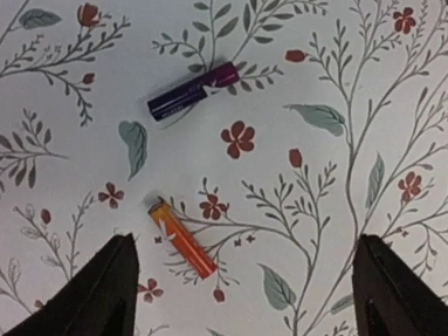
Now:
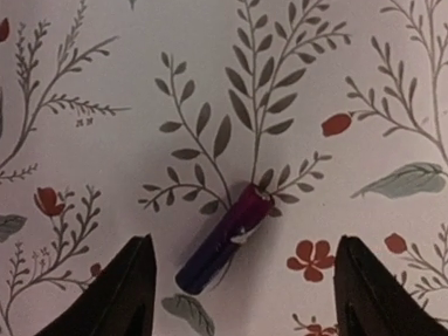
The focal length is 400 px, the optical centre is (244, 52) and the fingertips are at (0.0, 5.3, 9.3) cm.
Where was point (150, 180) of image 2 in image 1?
[168, 32]
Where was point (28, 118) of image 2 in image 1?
out of view
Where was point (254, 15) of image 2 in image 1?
out of view
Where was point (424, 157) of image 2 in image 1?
[336, 106]
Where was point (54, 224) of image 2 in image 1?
[81, 32]
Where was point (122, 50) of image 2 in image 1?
out of view
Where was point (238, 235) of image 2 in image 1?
[209, 86]
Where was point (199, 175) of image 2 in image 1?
[201, 43]
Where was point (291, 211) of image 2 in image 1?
[243, 96]
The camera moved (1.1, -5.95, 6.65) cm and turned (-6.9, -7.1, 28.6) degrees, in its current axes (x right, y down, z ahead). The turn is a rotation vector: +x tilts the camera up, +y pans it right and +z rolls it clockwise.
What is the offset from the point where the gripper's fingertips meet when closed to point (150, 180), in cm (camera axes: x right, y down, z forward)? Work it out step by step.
In image 1: (168, 32)
Lens distortion: small
Corrected for the turn = (168, 32) rotated by (6.9, 7.1, -28.6) degrees = (204, 13)
Shift in y = 13 - 180 = -167 px
Pixels from centre = 13 - 52 = -39 px
Depth = (focal length * move down - pixels from centre * move ahead) / shift = (400 * (-5.95) - (-39) * 6.65) / (-167) = (-2380 - (-259.35)) / (-167) = -2120.65 / (-167) = 12.7 cm
Right of the camera ≈ -3.2 cm
Down from the camera ≈ 4.3 cm
From the fingertips = (right, down, depth) - fingertips = (-3.2, 4.3, 12.7) - (0.0, 5.3, 9.3) = (-3.2, -1.0, 3.4) cm
Between the fingers? no
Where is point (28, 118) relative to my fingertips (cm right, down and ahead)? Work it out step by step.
In image 1: out of view, so can't triangulate
Depth by eye ≈ 12.2 cm
Right of the camera ≈ -7.4 cm
Down from the camera ≈ 2.3 cm
From the fingertips = (right, down, depth) - fingertips = (-7.4, 2.3, 12.2) - (0.0, 5.3, 9.3) = (-7.4, -3.0, 2.9) cm
Between the fingers? no
